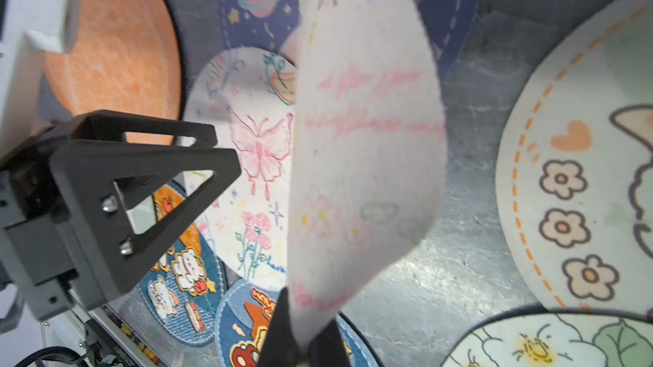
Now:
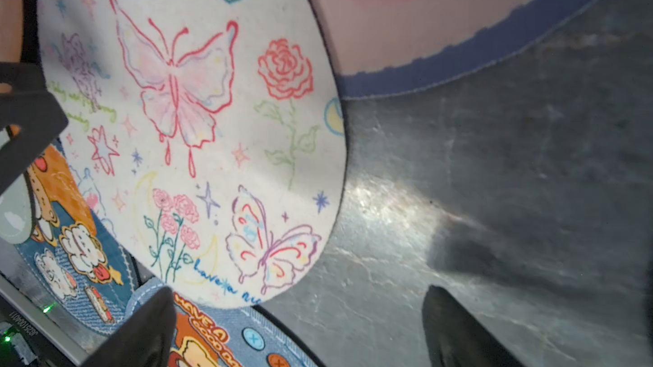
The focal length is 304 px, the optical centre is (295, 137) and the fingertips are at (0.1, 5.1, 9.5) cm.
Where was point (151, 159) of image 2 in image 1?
[243, 193]
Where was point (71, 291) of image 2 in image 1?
[173, 309]
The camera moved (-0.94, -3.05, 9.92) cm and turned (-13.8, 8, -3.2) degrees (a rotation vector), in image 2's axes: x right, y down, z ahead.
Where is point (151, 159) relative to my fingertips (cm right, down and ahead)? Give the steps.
Same point in image 1: (243, 193)
Lens distortion: small
With the camera's turn undone = (243, 193) rotated by (13.8, -8, 3.2) degrees = (198, 115)
Parallax in x = 198 - 151 = 47 px
Pixels from centre = 198 - 295 = -97 px
Depth = (focal length · move right - pixels from centre · move ahead) / parallax = (304 · (-0.94) - (-97) · 9.92) / 47 = (-285.76 - (-962.24)) / 47 = 676.48 / 47 = 14.4 cm
Right of the camera = (x - centre x) · depth / focal length = (151 - 295) · 14.4 / 304 = -6.8 cm
Down from the camera = (y - centre y) · depth / focal length = (159 - 137) · 14.4 / 304 = 1.0 cm
From the fingertips = (right, down, depth) - fingertips = (-6.8, 1.0, 14.4) - (0.1, 5.1, 9.5) = (-6.9, -4.1, 4.9) cm
Between the fingers? no
